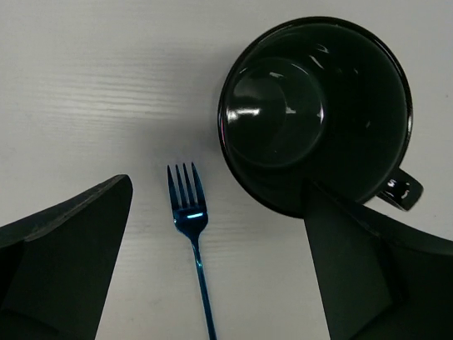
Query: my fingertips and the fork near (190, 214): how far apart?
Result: That's about 3.3 in.
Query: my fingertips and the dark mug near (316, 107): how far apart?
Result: That's about 4.2 in.
